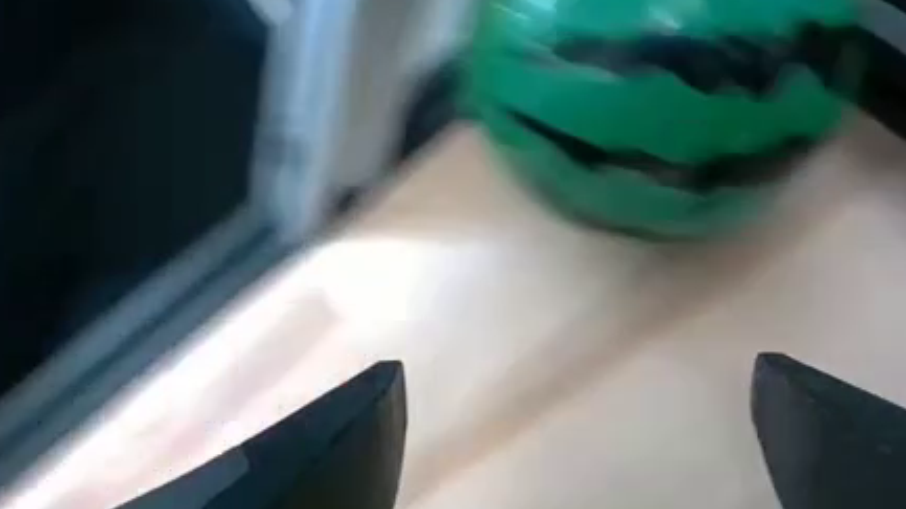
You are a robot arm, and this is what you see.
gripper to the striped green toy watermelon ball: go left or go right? Right
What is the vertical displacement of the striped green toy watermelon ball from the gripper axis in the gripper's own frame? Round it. Up 5cm
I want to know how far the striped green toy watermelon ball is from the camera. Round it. 9cm
